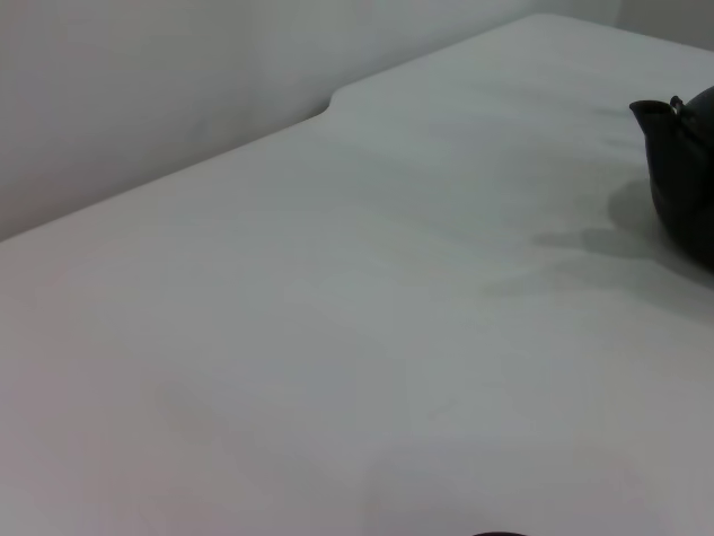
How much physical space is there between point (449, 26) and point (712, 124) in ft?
1.267

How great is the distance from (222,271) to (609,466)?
7.82 inches

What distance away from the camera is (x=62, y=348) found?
29.4 cm

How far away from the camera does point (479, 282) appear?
0.355 meters

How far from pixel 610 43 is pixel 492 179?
0.388 metres

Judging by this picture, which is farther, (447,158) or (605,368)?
(447,158)

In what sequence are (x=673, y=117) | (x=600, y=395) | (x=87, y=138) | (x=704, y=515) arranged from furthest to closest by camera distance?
1. (x=87, y=138)
2. (x=673, y=117)
3. (x=600, y=395)
4. (x=704, y=515)

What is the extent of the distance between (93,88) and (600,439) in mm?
326

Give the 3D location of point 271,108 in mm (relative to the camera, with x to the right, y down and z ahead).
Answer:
(-66, -122, 526)

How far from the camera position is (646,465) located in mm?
261

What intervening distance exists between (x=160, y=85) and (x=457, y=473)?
0.310 meters

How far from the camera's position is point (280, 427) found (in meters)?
0.264

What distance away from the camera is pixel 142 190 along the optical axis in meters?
0.413

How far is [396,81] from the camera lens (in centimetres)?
59.8

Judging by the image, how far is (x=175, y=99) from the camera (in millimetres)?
450

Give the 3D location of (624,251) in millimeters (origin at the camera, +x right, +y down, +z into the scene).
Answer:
(150, -9, 390)

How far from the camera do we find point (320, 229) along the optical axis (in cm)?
38.8

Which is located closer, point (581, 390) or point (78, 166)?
point (581, 390)

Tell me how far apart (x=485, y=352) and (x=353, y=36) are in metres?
0.354

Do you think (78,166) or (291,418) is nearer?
(291,418)

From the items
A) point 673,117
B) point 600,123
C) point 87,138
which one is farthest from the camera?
point 600,123

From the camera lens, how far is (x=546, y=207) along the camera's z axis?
1.403 ft

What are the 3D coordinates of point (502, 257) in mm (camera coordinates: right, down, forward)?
(79, -6, 376)
